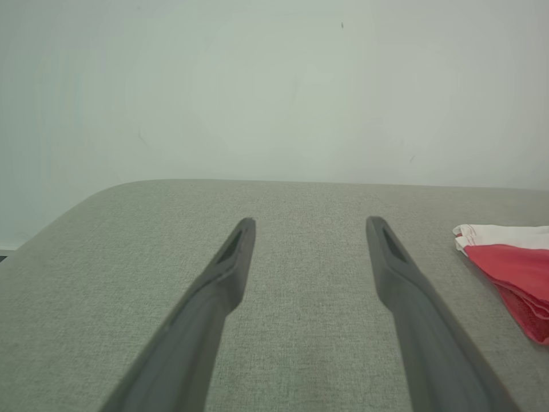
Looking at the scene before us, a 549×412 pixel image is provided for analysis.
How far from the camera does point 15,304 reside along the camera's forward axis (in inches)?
10.15

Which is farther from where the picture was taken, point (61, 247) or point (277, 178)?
point (277, 178)

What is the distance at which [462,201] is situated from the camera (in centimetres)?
38.8

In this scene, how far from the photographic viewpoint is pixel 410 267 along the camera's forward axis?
80 millimetres

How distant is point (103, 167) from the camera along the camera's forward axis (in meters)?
0.664

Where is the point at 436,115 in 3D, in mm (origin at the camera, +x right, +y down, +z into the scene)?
(347, -195, 559)

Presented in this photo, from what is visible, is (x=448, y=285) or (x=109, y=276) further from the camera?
(x=109, y=276)

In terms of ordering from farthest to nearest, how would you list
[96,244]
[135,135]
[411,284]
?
[135,135], [96,244], [411,284]

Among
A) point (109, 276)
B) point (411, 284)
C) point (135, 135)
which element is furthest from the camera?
point (135, 135)

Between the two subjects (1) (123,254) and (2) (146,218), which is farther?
(2) (146,218)

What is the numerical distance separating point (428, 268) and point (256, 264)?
0.172 m

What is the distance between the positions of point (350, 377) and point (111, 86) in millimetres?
659

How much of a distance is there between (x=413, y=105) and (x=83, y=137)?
70.8cm

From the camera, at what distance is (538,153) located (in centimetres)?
57.2

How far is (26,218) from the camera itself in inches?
29.00

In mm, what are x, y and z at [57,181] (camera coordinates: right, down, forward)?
(-503, -56, 687)

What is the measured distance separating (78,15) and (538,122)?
964 mm

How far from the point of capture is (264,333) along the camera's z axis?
0.695 ft

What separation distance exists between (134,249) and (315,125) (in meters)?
0.426

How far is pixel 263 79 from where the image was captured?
22.03 inches

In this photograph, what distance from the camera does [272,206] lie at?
38.0 centimetres

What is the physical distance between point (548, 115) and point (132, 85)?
892 mm

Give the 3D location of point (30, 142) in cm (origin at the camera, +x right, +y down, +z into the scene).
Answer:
(-53.6, -13.9, 65.0)
